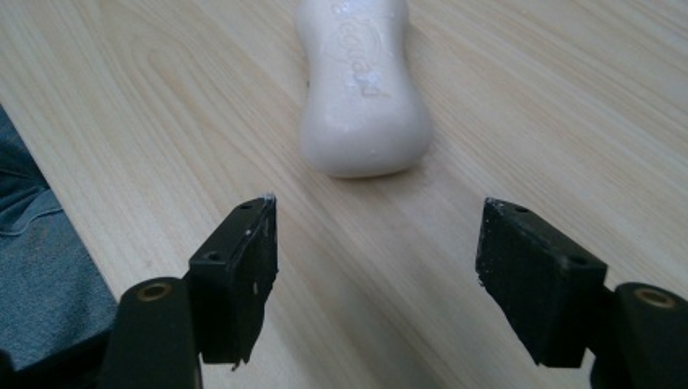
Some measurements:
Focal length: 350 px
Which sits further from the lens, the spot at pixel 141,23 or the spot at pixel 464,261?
Looks like the spot at pixel 141,23.
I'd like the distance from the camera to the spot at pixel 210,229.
Depth: 144 mm.
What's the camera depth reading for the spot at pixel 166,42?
Approximately 179 mm.
